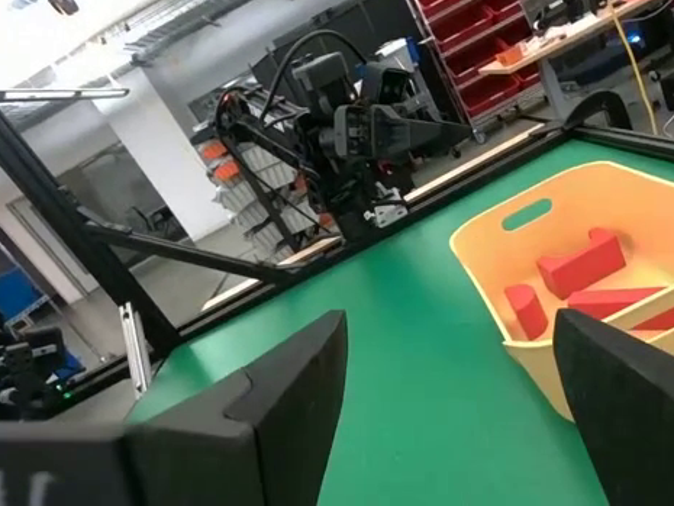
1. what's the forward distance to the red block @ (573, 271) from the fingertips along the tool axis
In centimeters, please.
approx. 24.0 cm
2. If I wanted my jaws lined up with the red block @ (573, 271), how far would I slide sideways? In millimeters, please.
right by 121 mm
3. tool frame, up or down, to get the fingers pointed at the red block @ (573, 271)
down
